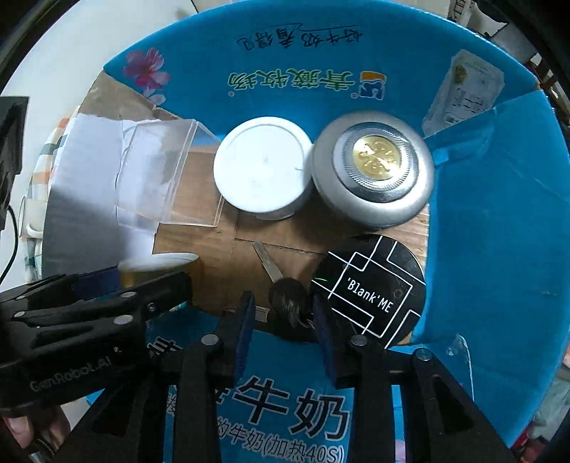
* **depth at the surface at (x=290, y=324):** 5.9 inches
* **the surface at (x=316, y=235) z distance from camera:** 6.5 inches
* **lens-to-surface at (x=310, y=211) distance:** 6.5 inches
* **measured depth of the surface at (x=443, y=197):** 5.1 inches
